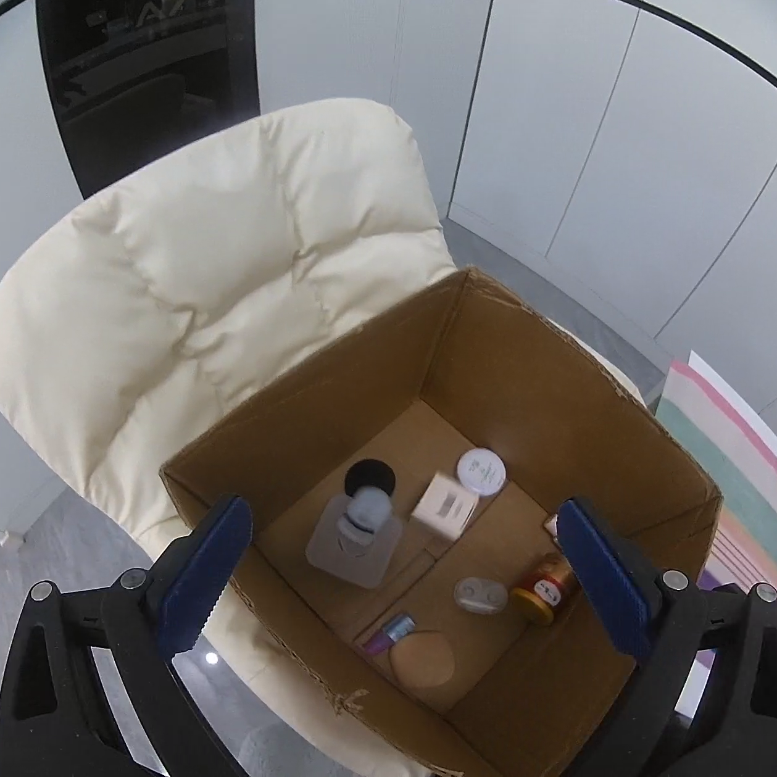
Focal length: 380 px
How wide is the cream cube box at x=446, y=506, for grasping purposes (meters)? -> 0.053 meters
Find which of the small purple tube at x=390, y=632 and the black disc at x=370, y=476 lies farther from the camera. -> the black disc
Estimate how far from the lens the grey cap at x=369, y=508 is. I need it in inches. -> 13.8 inches
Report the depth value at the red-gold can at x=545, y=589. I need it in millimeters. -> 322 millimeters
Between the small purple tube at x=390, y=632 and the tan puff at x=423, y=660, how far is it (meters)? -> 0.047 meters
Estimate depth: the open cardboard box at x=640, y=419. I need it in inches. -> 10.1 inches
